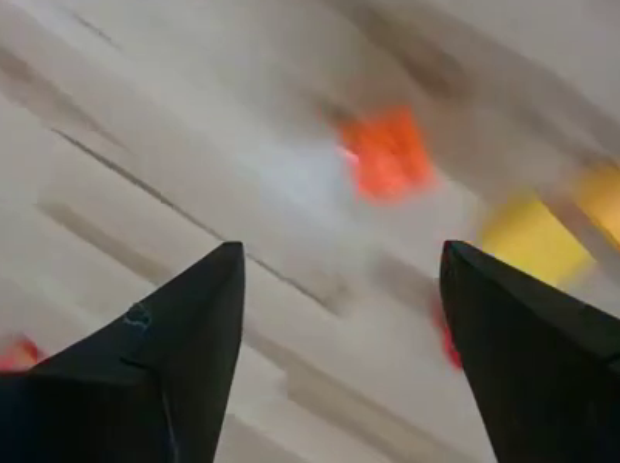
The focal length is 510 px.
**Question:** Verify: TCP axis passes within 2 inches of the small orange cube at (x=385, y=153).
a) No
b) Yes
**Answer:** b

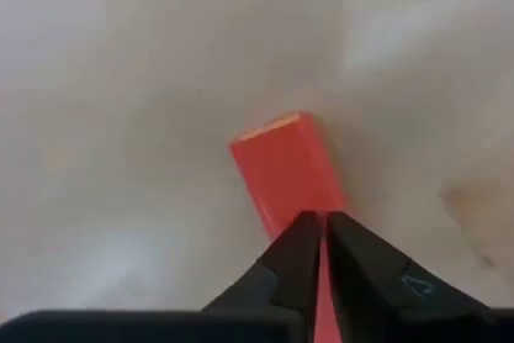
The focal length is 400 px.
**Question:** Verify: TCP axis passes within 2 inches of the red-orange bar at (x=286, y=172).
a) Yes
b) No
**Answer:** a

